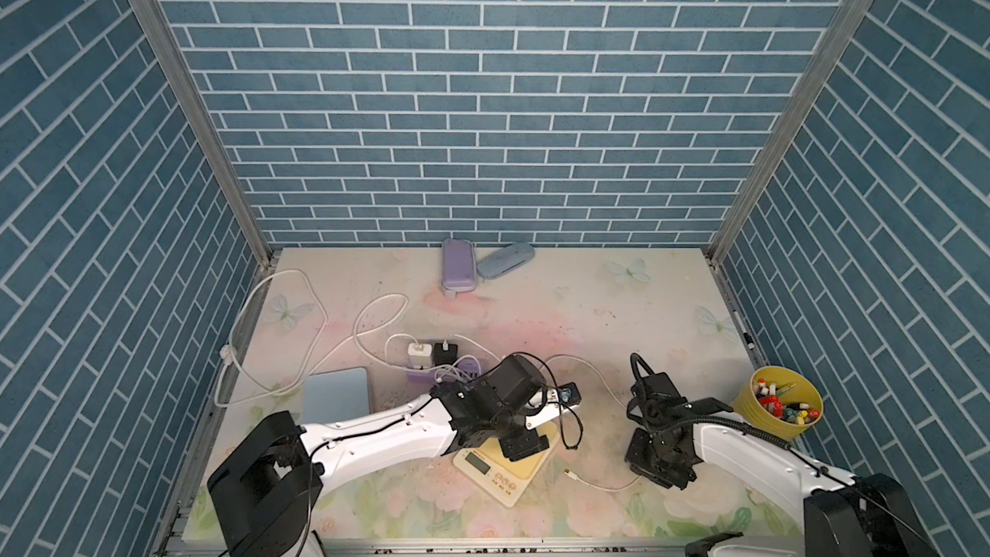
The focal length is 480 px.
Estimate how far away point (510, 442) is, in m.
0.738
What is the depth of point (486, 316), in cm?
110.7
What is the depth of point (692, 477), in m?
0.710
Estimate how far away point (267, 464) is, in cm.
49.7
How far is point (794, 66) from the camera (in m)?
0.907
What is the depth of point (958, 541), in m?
0.656
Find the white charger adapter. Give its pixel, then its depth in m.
(421, 354), 0.939 m
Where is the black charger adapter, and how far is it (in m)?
(442, 357), 0.950 m
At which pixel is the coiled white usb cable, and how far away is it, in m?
(417, 344), 0.925 m
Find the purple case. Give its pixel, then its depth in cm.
(459, 266), 117.6 cm
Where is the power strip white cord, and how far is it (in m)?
(313, 361), 1.017 m
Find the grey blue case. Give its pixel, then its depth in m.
(512, 256), 1.198 m
